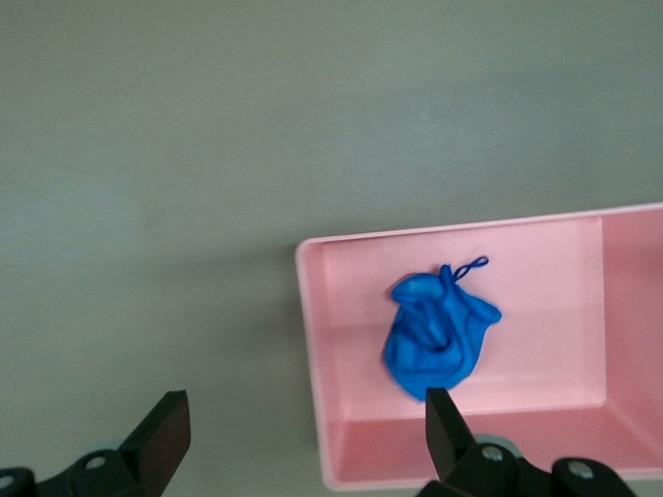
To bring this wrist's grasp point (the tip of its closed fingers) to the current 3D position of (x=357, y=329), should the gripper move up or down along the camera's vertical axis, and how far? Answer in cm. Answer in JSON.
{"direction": "down", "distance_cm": 3.0}

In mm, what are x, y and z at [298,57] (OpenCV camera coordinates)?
(-37, -201, 415)

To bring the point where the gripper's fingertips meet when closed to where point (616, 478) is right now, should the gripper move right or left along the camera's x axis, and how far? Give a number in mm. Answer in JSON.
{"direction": "right", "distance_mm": 77}

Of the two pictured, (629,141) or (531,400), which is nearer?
(629,141)

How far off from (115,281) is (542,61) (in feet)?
1.707

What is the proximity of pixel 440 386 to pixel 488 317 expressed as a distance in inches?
3.57

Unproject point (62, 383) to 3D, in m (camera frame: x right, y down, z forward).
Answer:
(-0.336, 0.165, 0.492)

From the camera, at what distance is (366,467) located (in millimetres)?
398

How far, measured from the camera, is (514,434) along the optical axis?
41.5cm

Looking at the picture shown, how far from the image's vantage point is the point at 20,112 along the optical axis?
44.9 cm

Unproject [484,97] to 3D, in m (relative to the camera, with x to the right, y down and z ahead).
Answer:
(0.153, -0.155, 0.405)

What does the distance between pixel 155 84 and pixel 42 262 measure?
0.251 meters

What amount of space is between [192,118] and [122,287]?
21.2 cm

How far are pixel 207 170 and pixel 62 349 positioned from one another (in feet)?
0.945

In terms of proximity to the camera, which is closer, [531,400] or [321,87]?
[321,87]

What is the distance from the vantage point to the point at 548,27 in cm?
39.1

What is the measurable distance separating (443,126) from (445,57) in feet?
0.225

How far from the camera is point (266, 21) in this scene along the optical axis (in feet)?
1.354

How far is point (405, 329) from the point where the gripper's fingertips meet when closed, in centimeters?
27.5

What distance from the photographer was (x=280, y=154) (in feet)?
1.414

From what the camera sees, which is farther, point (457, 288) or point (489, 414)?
point (489, 414)

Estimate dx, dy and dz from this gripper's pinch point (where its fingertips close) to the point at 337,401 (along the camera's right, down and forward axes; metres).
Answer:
(0.014, 0.113, 0.293)

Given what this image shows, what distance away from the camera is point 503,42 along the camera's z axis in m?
0.397

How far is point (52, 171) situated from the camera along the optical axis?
455 mm

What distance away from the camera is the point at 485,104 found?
40.6 cm
